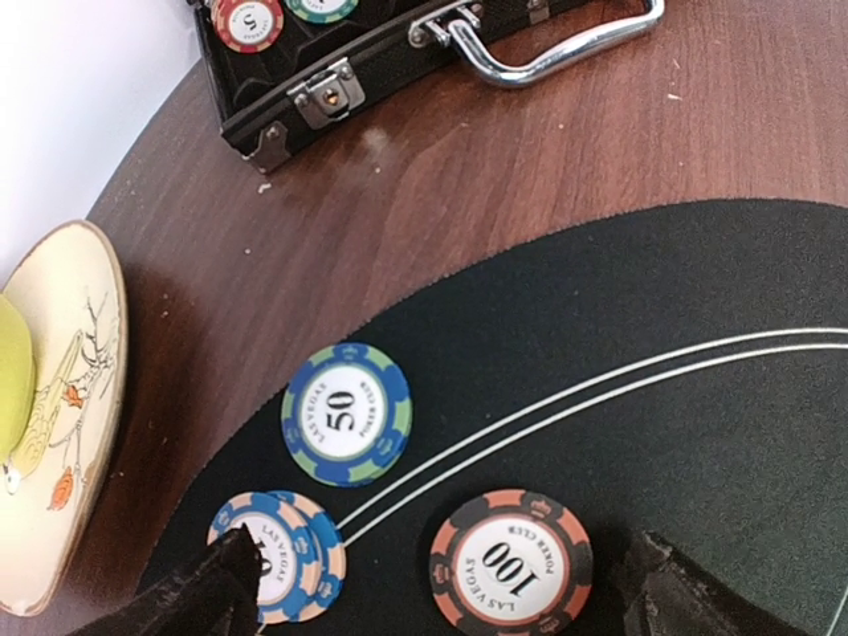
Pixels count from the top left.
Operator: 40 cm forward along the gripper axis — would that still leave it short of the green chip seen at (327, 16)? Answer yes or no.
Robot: No.
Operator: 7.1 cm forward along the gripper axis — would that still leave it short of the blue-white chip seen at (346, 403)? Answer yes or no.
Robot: No.
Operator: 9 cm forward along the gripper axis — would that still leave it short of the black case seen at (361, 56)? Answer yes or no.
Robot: Yes.
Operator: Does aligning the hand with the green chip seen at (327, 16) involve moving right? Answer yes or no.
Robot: No.
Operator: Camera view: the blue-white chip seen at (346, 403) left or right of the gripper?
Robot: Left.
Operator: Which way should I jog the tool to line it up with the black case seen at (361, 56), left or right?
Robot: Left.
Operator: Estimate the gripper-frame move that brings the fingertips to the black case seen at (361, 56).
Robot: Left: 3.2 cm; up: 12.3 cm; forward: 12.0 cm.
